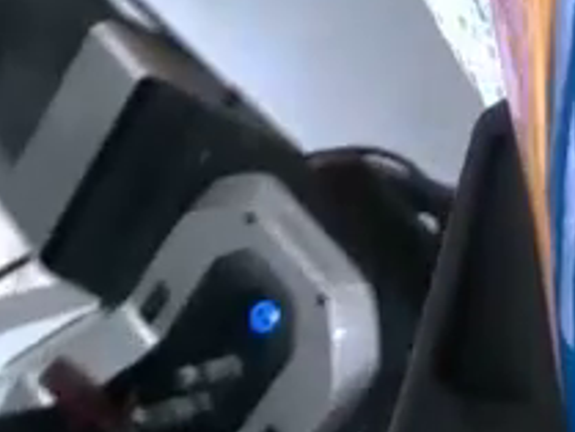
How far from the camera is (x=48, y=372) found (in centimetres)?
49.8

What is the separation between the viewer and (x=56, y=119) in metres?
0.608

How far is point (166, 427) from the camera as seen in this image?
1.644ft

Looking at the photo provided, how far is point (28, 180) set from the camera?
2.052ft

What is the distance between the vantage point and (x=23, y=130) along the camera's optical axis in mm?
634

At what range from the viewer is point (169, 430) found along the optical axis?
50.1 cm

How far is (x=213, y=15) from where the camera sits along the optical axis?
6.047 ft

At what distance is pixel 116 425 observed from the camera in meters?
0.485

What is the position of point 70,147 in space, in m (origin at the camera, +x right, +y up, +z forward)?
(-0.130, 0.043, 0.597)

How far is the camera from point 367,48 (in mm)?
1553
